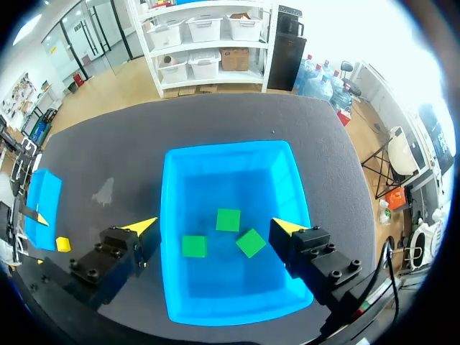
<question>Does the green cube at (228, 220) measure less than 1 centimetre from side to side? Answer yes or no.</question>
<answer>no</answer>
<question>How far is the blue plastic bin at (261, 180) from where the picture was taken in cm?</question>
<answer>Depth: 24.2 centimetres.</answer>
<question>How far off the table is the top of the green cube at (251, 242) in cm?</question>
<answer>Its top is 3.8 centimetres up.</answer>
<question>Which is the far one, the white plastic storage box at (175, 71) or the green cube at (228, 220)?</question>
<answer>Looks like the white plastic storage box.</answer>
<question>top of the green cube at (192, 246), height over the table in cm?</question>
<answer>Its top is 2.6 centimetres up.</answer>
